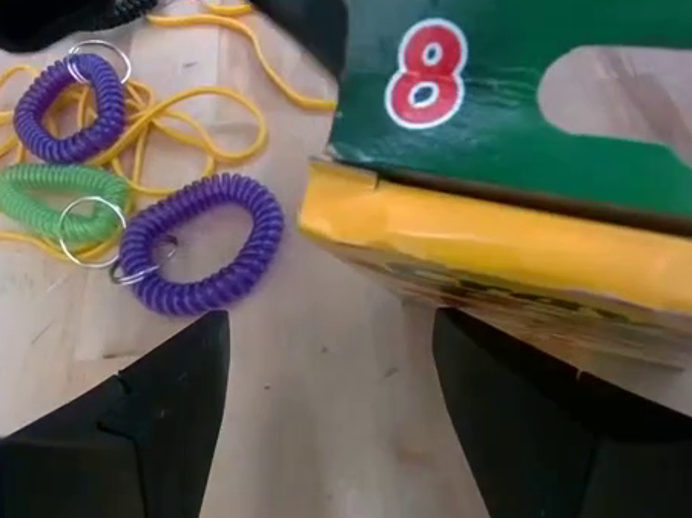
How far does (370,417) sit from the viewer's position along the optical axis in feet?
0.449

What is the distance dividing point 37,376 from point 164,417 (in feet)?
0.368

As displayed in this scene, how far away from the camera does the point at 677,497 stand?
2.05 inches

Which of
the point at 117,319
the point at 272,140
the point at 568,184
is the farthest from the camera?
the point at 272,140

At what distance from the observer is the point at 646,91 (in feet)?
0.567

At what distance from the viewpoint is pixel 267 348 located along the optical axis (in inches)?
5.84

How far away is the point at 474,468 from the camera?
0.306 ft

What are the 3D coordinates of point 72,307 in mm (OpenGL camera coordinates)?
(-92, -16, -159)

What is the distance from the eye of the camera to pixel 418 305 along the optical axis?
0.151 m

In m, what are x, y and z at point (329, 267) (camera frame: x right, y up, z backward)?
(-0.006, -0.003, -0.159)

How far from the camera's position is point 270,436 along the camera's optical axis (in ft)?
0.447

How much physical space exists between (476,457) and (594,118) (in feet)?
0.413

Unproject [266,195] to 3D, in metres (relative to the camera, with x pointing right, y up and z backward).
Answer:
(-0.027, 0.021, -0.163)

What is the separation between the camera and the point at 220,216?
0.171m

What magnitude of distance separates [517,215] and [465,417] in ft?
0.146

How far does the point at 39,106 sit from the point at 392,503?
197mm

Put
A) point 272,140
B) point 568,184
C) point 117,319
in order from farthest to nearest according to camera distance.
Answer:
point 272,140, point 117,319, point 568,184

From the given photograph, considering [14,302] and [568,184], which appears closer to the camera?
[568,184]

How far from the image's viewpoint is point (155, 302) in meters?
0.150

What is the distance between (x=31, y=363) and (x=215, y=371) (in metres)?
0.100

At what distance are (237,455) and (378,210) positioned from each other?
0.305 feet

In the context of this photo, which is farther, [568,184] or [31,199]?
[31,199]
